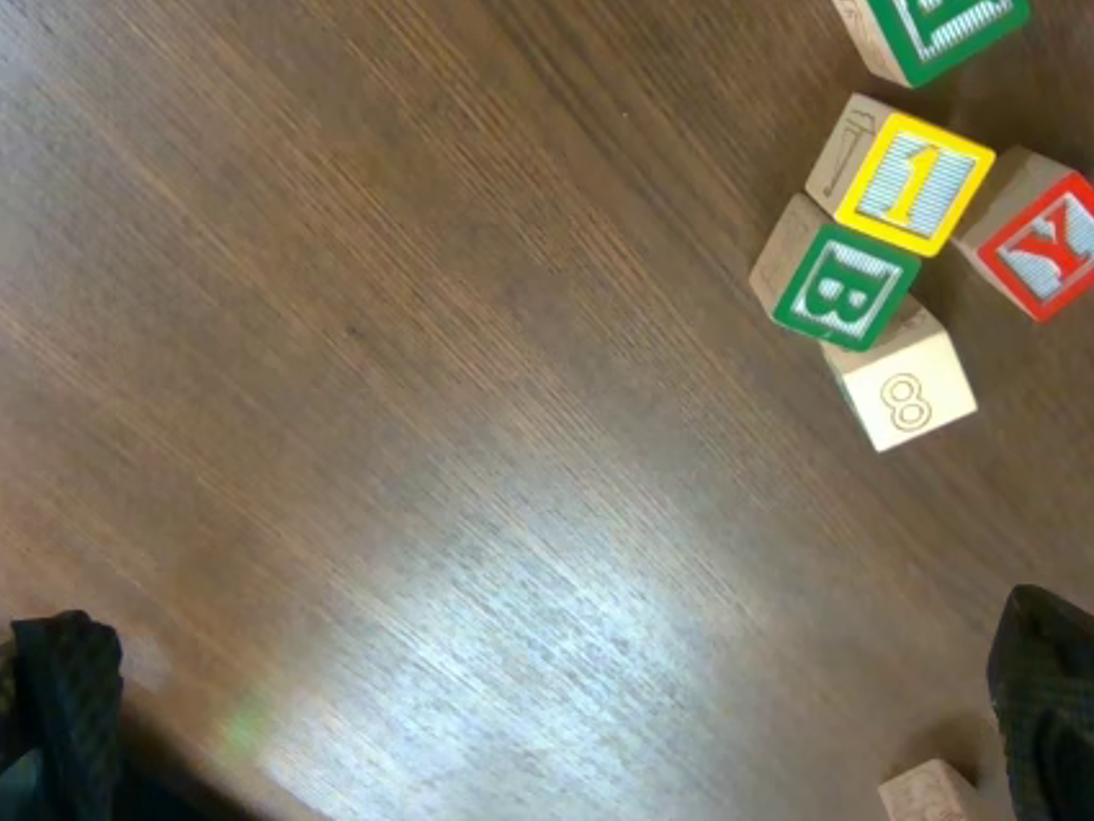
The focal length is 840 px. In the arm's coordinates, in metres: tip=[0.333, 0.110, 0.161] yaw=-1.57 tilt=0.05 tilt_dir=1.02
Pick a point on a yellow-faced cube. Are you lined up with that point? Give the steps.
Yellow-faced cube: pixel (897, 176)
Where the gripper would land: (553, 234)
Error right in the image ≈ 0.087 m
Error up in the image ≈ 0.026 m
Image right, in the arm's axes = (cos(yaw), sin(yaw)) = (cos(-1.57), sin(-1.57)) = (0.001, -1.000)
Image up, in the arm's axes = (-sin(yaw), cos(yaw)) = (1.000, 0.001)
Move = error right × image right + error up × image up = 0.087 × (0.001, -1.000) + 0.026 × (1.000, 0.001) = (0.026, -0.087) m
New position = tip + move = (0.333, 0.110) + (0.026, -0.087) = (0.359, 0.023) m
Distance to move = √(0.026² + (-0.087)²) = 0.091 m
Lined up (within 0.02 m)? 0.091 ≥ 0.02, so no
